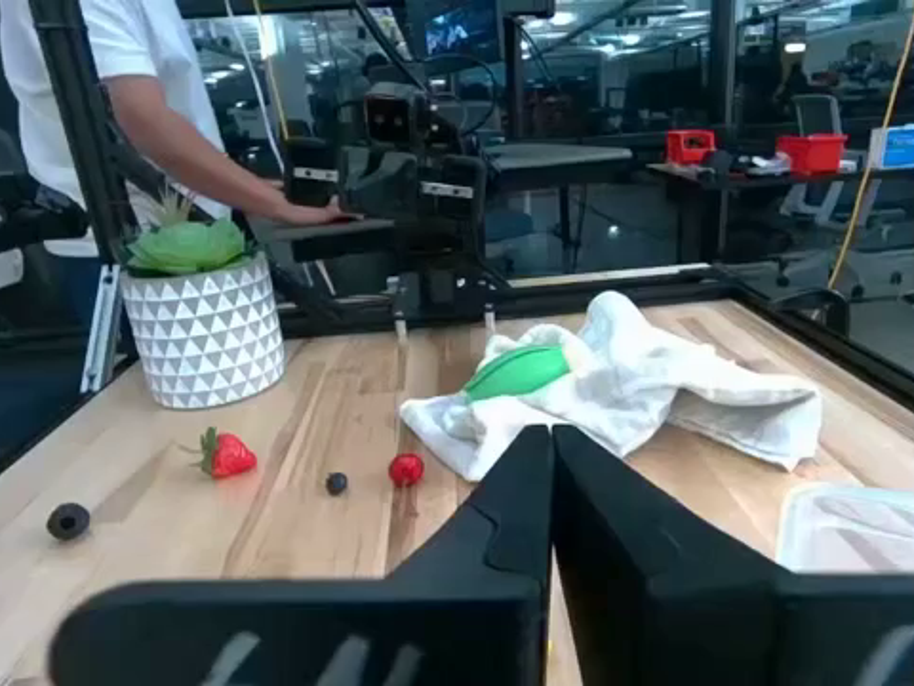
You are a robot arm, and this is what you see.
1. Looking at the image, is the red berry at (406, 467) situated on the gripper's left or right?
left
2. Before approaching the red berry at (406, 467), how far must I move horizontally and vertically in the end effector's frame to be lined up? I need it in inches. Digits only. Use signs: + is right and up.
(-2.9, -7.0)
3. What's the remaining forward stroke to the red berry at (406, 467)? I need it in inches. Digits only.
11.0
